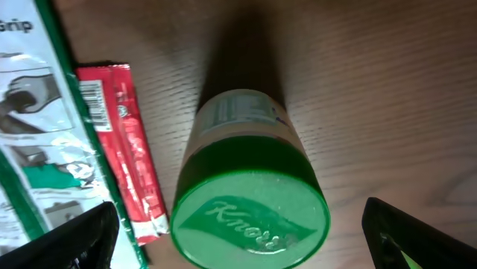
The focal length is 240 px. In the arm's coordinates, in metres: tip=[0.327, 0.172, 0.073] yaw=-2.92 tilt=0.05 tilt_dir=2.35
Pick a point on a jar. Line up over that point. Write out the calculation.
Jar: pixel (242, 119)
Going straight down, the gripper lands at: (235, 222)
Error right in the image ≈ 0.003 m
Error up in the image ≈ 0.029 m
Image right, in the arm's axes = (cos(yaw), sin(yaw)) = (cos(-2.92), sin(-2.92)) = (-0.976, -0.220)
Image up, in the arm's axes = (-sin(yaw), cos(yaw)) = (0.220, -0.976)
Move = error right · image right + error up · image up = 0.003 · (-0.976, -0.220) + 0.029 · (0.220, -0.976) = (0.003, -0.029) m
Goal = tip + move = (0.327, 0.172) + (0.003, -0.029) = (0.330, 0.143) m
Length of the move = √(0.003² + (-0.029)²) = 0.029 m
Already lined up (within 0.02 m)? 0.029 ≥ 0.02, so no
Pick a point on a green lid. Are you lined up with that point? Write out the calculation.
Green lid: pixel (250, 220)
Going straight down, the gripper lands at: (235, 222)
Error right in the image ≈ 0.006 m
Error up in the image ≈ 0.002 m
Image right, in the arm's axes = (cos(yaw), sin(yaw)) = (cos(-2.92), sin(-2.92)) = (-0.976, -0.220)
Image up, in the arm's axes = (-sin(yaw), cos(yaw)) = (0.220, -0.976)
Move = error right · image right + error up · image up = 0.006 · (-0.976, -0.220) + 0.002 · (0.220, -0.976) = (-0.005, -0.003) m
Goal = tip + move = (0.327, 0.172) + (-0.005, -0.003) = (0.322, 0.169) m
Length of the move = √((-0.005)² + (-0.003)²) = 0.006 m
Lined up (within 0.02 m)? 0.006 < 0.02, so yes
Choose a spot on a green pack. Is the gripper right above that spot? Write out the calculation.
Green pack: pixel (37, 112)
Going straight down, the gripper lands at: (235, 222)
Error right in the image ≈ -0.120 m
Error up in the image ≈ 0.020 m
Image right, in the arm's axes = (cos(yaw), sin(yaw)) = (cos(-2.92), sin(-2.92)) = (-0.976, -0.220)
Image up, in the arm's axes = (-sin(yaw), cos(yaw)) = (0.220, -0.976)
Move = error right · image right + error up · image up = -0.120 · (-0.976, -0.220) + 0.020 · (0.220, -0.976) = (0.122, 0.007) m
Goal = tip + move = (0.327, 0.172) + (0.122, 0.007) = (0.449, 0.179) m
Length of the move = √(0.122² + 0.007²) = 0.122 m
Lined up (within 0.02 m)? 0.122 ≥ 0.02, so no
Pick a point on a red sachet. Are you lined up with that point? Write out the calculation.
Red sachet: pixel (131, 142)
Going straight down, the gripper lands at: (235, 222)
Error right in the image ≈ -0.071 m
Error up in the image ≈ -0.007 m (measured in the arm's xy plane; from this camera angle, the point appears above the landing spot)
Image right, in the arm's axes = (cos(yaw), sin(yaw)) = (cos(-2.92), sin(-2.92)) = (-0.976, -0.220)
Image up, in the arm's axes = (-sin(yaw), cos(yaw)) = (0.220, -0.976)
Move = error right · image right + error up · image up = -0.071 · (-0.976, -0.220) + (-0.007) · (0.220, -0.976) = (0.068, 0.022) m
Goal = tip + move = (0.327, 0.172) + (0.068, 0.022) = (0.395, 0.194) m
Length of the move = √(0.068² + 0.022²) = 0.071 m
Lined up (within 0.02 m)? 0.071 ≥ 0.02, so no
